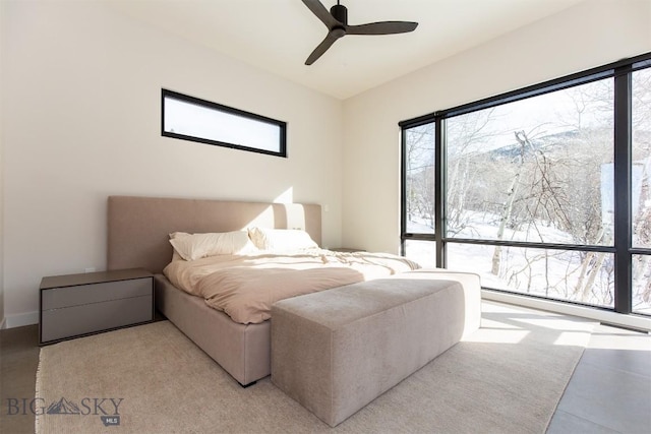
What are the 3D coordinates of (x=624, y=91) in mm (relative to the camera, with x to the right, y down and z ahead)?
(2745, -1150, 2619)

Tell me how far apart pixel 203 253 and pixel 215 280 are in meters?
0.99

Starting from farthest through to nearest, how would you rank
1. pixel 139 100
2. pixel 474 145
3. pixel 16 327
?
pixel 474 145 > pixel 139 100 > pixel 16 327

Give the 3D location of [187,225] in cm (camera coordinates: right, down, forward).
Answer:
(-160, 9, 330)

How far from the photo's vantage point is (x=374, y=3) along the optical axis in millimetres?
2805

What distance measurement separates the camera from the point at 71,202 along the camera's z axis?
2721 millimetres

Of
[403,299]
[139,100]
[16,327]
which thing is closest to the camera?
[403,299]

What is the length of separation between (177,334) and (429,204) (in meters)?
3.43

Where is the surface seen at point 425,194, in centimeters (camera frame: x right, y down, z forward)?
(145, -32, 414)

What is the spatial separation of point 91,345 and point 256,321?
1469 mm

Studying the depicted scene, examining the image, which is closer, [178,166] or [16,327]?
[16,327]

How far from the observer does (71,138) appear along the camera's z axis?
2.71 metres

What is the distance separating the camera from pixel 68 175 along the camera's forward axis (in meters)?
2.70

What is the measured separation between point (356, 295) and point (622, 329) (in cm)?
258

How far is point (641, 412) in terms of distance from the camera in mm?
1472

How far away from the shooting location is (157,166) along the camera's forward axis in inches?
126

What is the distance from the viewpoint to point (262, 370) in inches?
67.8

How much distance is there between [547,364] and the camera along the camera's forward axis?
6.41 feet

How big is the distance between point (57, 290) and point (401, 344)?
8.32 feet

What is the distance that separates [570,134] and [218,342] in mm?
3842

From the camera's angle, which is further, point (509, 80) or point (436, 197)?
point (436, 197)

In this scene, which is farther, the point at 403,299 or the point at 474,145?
the point at 474,145

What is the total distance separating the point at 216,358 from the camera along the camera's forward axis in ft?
6.16
